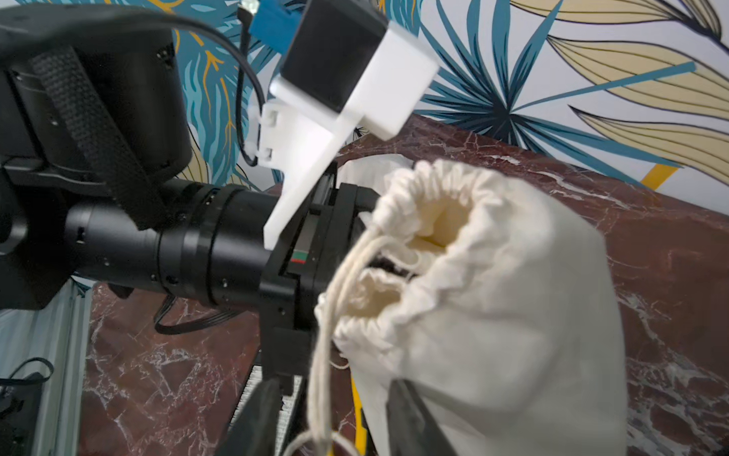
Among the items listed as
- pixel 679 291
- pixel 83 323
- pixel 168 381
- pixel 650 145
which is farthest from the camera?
pixel 83 323

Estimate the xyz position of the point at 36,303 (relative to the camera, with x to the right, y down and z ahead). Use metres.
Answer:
(-0.152, 0.033, 0.145)

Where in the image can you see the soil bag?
(510,326)

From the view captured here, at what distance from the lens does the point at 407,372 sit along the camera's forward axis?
9.4cm

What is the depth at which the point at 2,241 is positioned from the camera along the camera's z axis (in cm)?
13.3

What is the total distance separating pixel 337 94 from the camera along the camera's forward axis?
112 mm

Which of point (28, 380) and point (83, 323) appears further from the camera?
point (83, 323)

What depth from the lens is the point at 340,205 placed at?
156 millimetres

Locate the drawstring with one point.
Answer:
[327, 326]

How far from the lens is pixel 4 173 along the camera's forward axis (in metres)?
0.123

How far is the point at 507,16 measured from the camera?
49.7 cm

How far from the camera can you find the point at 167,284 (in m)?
0.153

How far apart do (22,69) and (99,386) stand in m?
0.431

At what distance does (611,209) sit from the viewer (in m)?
0.453

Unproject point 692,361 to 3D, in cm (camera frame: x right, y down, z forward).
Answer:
(26.9, 10.1, 31.7)

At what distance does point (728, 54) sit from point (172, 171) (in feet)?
1.658

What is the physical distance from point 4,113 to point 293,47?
0.114 meters

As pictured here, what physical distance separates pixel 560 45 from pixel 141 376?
66.6cm

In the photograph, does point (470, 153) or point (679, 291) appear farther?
point (470, 153)
